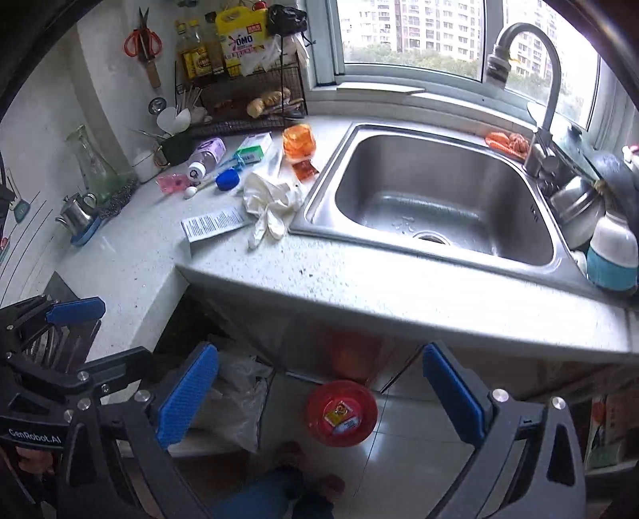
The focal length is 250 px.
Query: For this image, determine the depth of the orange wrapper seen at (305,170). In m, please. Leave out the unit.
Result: 0.386
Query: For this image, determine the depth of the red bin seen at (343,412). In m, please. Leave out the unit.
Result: 0.784
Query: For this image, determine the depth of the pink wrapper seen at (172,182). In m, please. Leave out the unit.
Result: 0.415
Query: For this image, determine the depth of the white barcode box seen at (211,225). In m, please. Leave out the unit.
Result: 0.315
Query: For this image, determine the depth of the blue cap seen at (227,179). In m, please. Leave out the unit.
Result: 0.382
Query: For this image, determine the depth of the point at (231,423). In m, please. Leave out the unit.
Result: 0.701
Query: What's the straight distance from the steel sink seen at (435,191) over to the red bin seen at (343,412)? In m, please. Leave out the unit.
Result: 0.784
